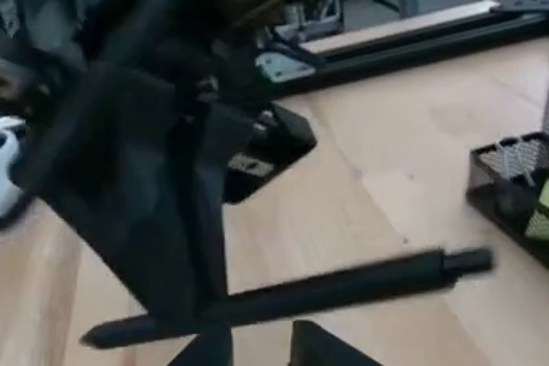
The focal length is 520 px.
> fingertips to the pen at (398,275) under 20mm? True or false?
false
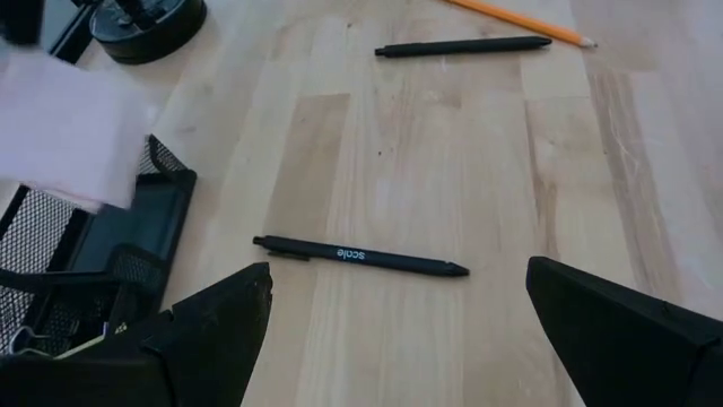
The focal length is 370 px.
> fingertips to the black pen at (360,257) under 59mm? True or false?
false
